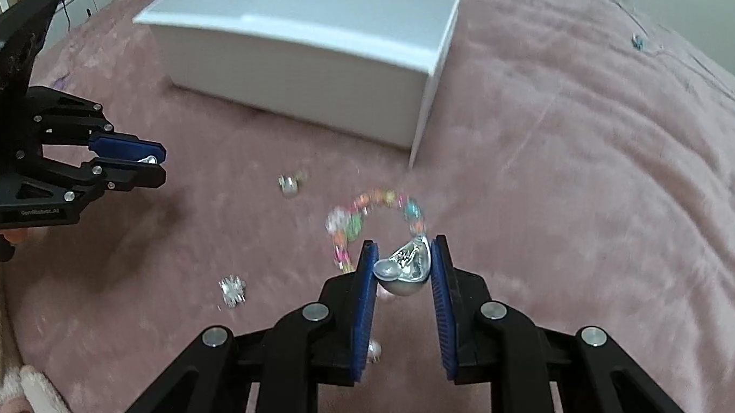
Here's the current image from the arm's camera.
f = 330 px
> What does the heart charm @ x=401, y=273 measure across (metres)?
About 0.020 metres across.
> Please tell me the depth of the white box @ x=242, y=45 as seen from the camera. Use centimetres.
Around 22.0 centimetres.
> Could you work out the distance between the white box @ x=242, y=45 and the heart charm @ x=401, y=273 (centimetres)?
About 20.9 centimetres.
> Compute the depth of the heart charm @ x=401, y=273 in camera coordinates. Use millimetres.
Maybe 107 millimetres.
